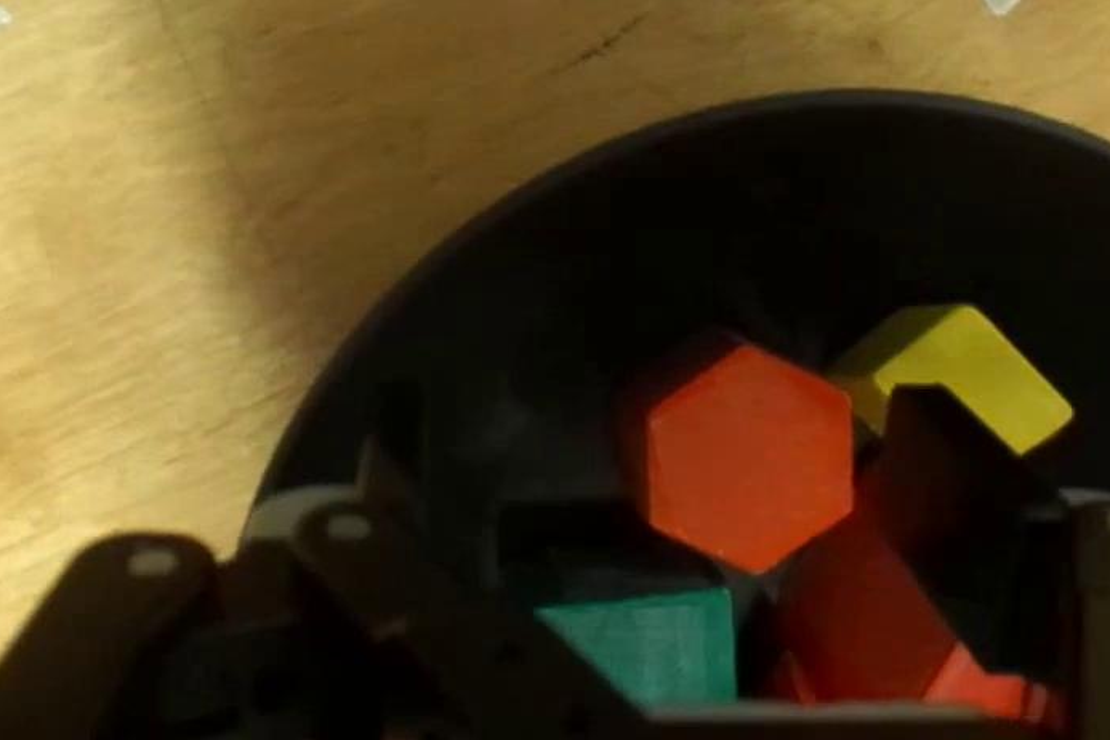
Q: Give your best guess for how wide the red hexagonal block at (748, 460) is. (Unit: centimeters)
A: I'd say 3.9 centimeters.
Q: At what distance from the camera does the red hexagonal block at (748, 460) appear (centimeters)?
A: Roughly 19.3 centimeters from the viewpoint.
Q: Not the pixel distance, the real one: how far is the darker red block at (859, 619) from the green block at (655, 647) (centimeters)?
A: Somewhere around 3.9 centimeters.
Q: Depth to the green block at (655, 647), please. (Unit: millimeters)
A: That's 199 millimeters.
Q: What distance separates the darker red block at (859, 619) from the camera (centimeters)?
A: Close to 20.8 centimeters.
